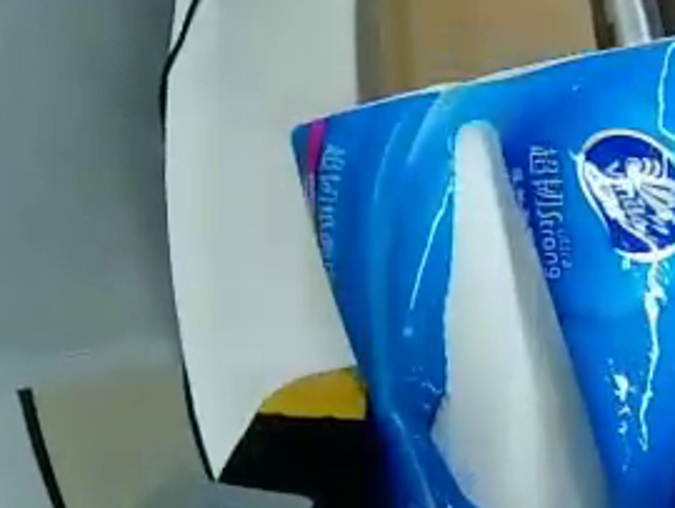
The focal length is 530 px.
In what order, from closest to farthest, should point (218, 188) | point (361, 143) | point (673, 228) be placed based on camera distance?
point (673, 228) < point (361, 143) < point (218, 188)

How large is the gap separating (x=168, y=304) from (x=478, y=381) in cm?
29.2

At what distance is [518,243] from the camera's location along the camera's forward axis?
0.256 ft

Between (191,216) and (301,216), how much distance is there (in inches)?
3.04

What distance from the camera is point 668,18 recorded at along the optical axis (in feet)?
0.69

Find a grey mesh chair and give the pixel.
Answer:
[28,78]

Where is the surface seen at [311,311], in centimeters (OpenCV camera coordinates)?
(-1.6, 3.3, 30.8)

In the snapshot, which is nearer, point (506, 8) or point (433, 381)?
point (433, 381)

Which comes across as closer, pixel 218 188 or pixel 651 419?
pixel 651 419

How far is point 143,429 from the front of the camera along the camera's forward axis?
327 mm

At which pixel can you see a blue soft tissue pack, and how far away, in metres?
(541, 331), 0.077 metres

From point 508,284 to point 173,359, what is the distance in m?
0.30

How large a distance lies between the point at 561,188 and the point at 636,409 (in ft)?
0.13

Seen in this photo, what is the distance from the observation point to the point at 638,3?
0.22 metres

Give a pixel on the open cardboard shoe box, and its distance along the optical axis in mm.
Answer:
[453,3], 278 mm

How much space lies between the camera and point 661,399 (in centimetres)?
7.1

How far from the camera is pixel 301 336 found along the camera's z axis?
12.23 inches

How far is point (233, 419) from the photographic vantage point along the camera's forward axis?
1.071ft

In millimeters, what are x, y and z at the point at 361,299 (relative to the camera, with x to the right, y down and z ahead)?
(4, 8, 91)

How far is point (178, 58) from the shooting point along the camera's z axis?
33.6 centimetres
